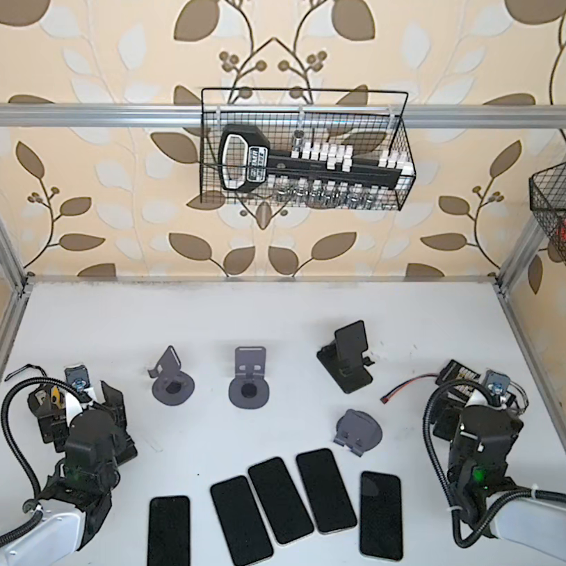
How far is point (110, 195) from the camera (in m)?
1.091
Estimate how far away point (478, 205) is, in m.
1.104
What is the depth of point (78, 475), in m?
0.680
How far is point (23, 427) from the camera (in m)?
0.996
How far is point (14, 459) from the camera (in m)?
0.715
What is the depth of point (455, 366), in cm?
105.2
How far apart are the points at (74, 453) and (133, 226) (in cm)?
63.0
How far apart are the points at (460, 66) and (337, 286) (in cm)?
50.7
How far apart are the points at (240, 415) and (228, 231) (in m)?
0.424
